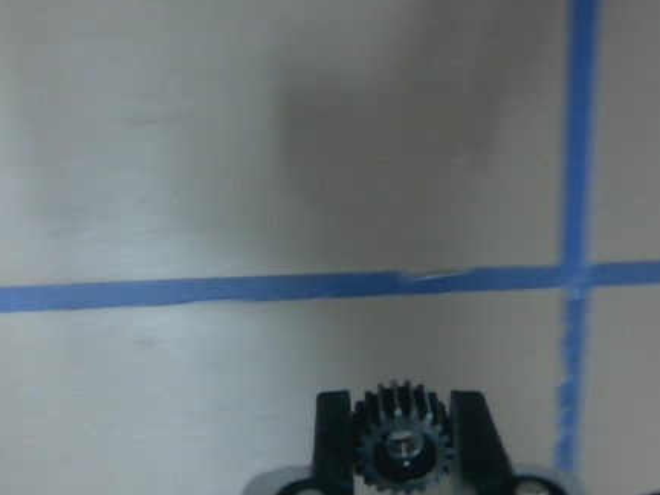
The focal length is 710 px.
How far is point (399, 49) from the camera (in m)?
0.23
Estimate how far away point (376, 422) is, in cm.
14.3
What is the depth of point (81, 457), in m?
0.27
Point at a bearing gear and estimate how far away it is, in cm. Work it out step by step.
Pixel: (404, 437)
Endpoints: (355, 438), (450, 435)
Size in pixels = sqrt((450 - 355)^2 + (438 - 435)^2) = 95 px
Real size ≈ 1.8 cm
Depth = focal length * real size / size in pixels = 710 * 1.8 / 95 = 13.5 cm
